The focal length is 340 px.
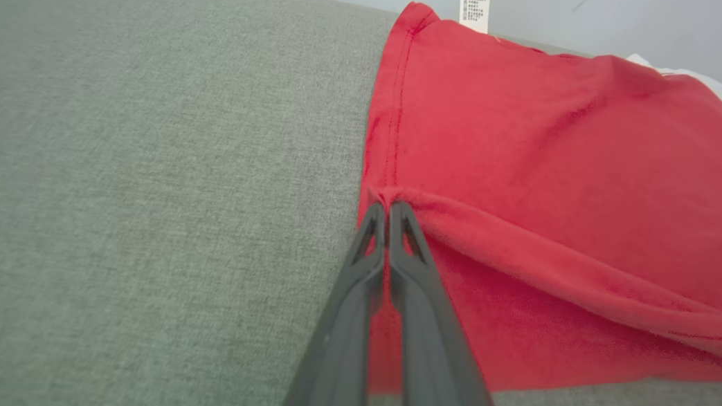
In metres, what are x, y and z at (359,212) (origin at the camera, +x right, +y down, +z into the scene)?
(0.000, 0.004, 0.141)

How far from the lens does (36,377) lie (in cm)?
10.7

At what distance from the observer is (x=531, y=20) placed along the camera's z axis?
0.433 m

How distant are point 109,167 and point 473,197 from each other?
0.548 ft

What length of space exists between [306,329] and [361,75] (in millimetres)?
156

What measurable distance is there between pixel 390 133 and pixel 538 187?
84 millimetres

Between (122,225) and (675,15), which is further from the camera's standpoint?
(675,15)

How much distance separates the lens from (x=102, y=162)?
0.501 feet

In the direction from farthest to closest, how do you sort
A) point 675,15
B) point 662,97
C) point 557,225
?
1. point 675,15
2. point 662,97
3. point 557,225

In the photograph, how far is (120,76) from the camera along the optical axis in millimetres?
188

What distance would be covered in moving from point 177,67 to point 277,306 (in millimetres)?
156

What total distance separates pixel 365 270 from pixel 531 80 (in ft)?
0.725

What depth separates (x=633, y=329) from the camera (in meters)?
0.132

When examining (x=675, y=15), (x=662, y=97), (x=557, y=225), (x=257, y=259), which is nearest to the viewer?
(x=257, y=259)

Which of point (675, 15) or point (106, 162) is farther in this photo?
point (675, 15)

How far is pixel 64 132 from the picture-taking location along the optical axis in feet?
0.529

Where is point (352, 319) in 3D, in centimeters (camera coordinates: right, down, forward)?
(-0.2, 2.4, 6.9)

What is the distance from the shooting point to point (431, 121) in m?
0.194

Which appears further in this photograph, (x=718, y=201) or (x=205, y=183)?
(x=718, y=201)

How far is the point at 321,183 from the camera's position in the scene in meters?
0.156

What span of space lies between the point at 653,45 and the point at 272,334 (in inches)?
24.07

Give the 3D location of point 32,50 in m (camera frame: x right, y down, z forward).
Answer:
(-0.196, -0.091, 0.200)

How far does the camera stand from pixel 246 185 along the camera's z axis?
151mm
